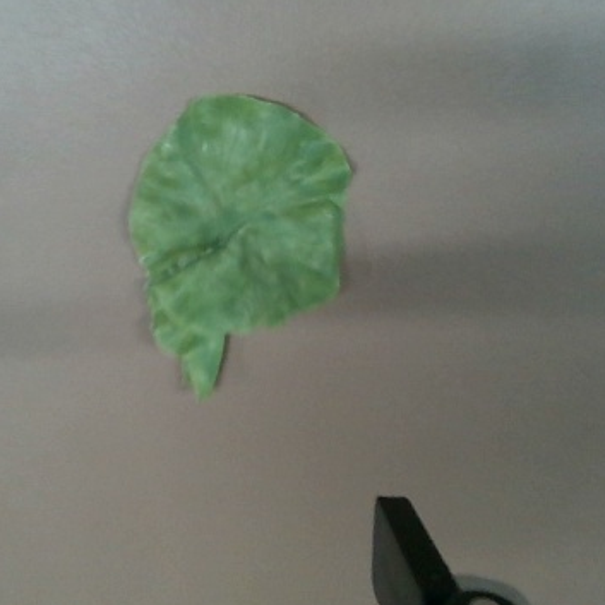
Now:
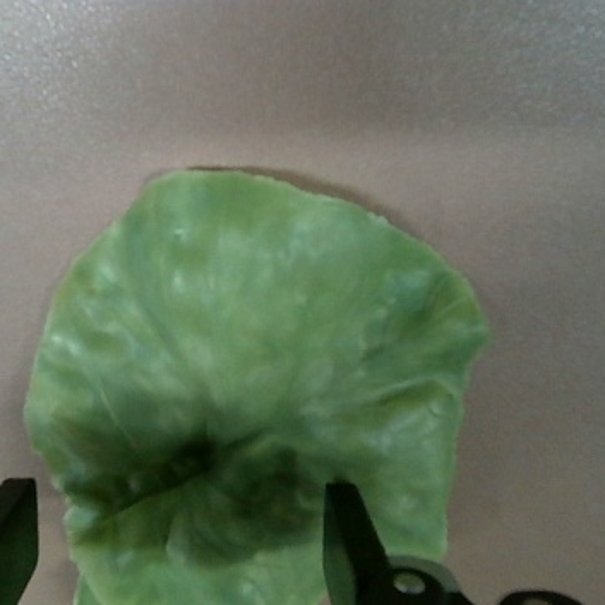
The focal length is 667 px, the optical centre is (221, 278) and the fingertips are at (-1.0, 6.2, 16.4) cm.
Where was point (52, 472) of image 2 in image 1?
[141, 252]
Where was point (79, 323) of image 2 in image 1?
[156, 173]
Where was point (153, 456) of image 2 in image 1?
[192, 238]
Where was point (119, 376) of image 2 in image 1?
[175, 197]
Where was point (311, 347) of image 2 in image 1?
[266, 176]
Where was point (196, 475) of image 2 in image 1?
[214, 246]
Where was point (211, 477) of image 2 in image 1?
[222, 246]
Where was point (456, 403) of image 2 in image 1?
[339, 210]
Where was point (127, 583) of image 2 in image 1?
[180, 306]
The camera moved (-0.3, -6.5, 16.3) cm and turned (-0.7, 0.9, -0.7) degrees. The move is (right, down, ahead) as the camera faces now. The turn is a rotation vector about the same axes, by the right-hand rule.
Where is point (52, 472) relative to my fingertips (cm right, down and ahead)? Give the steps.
In image 1: (141, 252)
Lens distortion: small
Without the rotation = (141, 252) rotated by (0.7, -0.9, 0.7) degrees = (131, 243)
Shift in y = 243 - 472 = -229 px
Pixels from centre = 243 - 278 = -35 px
Depth = (focal length × move down - pixels from centre × move ahead) / shift = (667 × (-6.5) - (-35) × 16.3) / (-229) = (-4335.5 - (-570.5)) / (-229) = -3765 / (-229) = 16.4 cm
Right of the camera = (x - centre x) × depth / focal length = (52 - 221) × 16.4 / 667 = -4.2 cm
Down from the camera = (y - centre y) × depth / focal length = (472 - 278) × 16.4 / 667 = 4.8 cm
Offset = (right, down, depth) - fingertips = (-4.2, 4.8, 16.4) - (-1.0, 6.2, 16.4) = (-3.2, -1.4, 0.0) cm
Would the fingertips close on that exact spot? maybe
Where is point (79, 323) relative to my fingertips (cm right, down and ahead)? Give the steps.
In image 1: (156, 173)
Lens distortion: small
Without the rotation = (156, 173) rotated by (0.7, -0.9, 0.7) degrees = (147, 164)
Shift in y = 164 - 323 = -159 px
Pixels from centre = 164 - 278 = -114 px
Depth = (focal length × move down - pixels from centre × move ahead) / shift = (667 × (-6.5) - (-114) × 16.3) / (-159) = (-4335.5 - (-1858.2)) / (-159) = -2477.3 / (-159) = 15.6 cm
Right of the camera = (x - centre x) × depth / focal length = (79 - 221) × 15.6 / 667 = -3.3 cm
Down from the camera = (y - centre y) × depth / focal length = (323 - 278) × 15.6 / 667 = 1.1 cm
Offset = (right, down, depth) - fingertips = (-3.3, 1.1, 15.6) - (-1.0, 6.2, 16.4) = (-2.3, -5.1, -0.8) cm
Would the fingertips close on that exact spot? no
